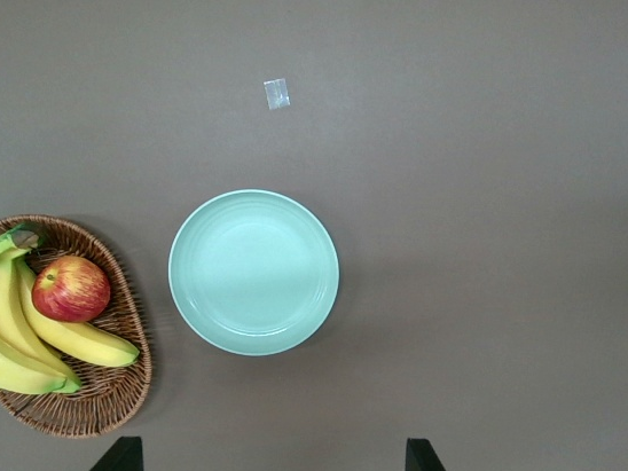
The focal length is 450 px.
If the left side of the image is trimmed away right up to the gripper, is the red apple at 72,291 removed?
yes
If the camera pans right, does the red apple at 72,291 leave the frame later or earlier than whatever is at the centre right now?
earlier
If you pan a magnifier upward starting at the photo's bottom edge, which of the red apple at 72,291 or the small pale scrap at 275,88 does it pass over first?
the red apple
